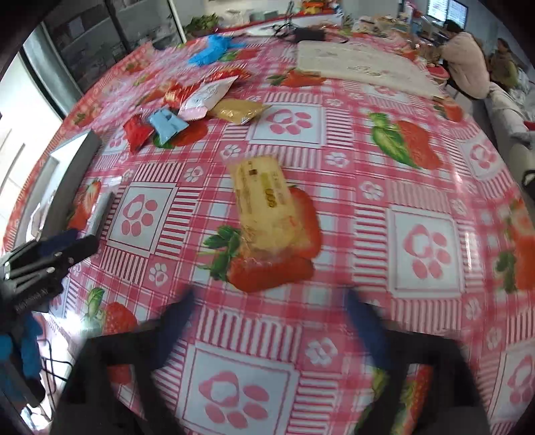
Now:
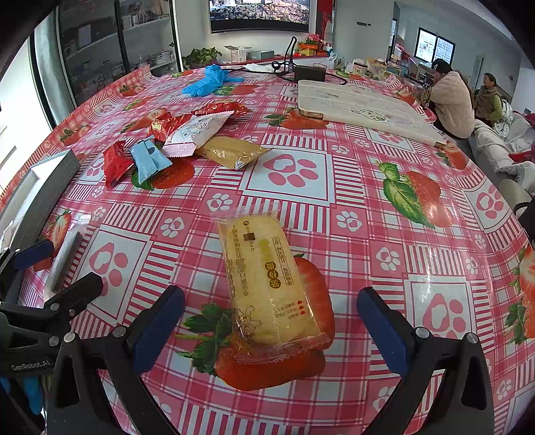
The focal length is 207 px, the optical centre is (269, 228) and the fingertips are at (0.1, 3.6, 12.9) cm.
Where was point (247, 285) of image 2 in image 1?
[251, 206]
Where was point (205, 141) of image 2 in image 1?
[215, 104]
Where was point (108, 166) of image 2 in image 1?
[131, 135]
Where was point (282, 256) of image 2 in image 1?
[278, 184]
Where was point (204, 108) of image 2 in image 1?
[211, 76]
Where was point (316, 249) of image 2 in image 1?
[307, 181]
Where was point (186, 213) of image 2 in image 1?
[203, 162]
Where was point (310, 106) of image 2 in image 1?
[308, 65]
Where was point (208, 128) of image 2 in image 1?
[216, 93]
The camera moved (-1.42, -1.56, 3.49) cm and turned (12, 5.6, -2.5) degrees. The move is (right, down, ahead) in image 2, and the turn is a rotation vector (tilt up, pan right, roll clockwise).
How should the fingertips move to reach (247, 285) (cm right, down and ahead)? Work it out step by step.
Match in image 1: (251, 206)
Lens distortion: small
Without the rotation = (251, 206) rotated by (-12, -5.6, 2.5) degrees = (230, 248)
Disparity in y = 248 - 285 = -37 px
Pixels from centre = 248 - 228 = 20 px
Depth = (focal length * move down - pixels from centre * move ahead) / disparity = (207 * (-1.56) - 20 * 3.49) / (-37) = (-322.92 - 69.8) / (-37) = -392.72 / (-37) = 10.6 cm
Right of the camera = (x - centre x) * depth / focal length = (247 - 269) * 10.6 / 207 = -1.1 cm
Down from the camera = (y - centre y) * depth / focal length = (285 - 228) * 10.6 / 207 = 2.9 cm
Offset = (right, down, depth) - fingertips = (-1.1, 2.9, 10.6) - (0.1, 3.6, 12.9) = (-1.2, -0.7, -2.3) cm
Between the fingers? maybe
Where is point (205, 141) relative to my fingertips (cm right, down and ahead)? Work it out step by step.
Match in image 1: (215, 104)
Lens distortion: too large to triangulate
Depth ~ 17.6 cm
Right of the camera ~ -6.0 cm
Down from the camera ~ -8.2 cm
Offset = (right, down, depth) - fingertips = (-6.0, -8.2, 17.6) - (0.1, 3.6, 12.9) = (-6.1, -11.8, 4.7) cm
Between the fingers? no
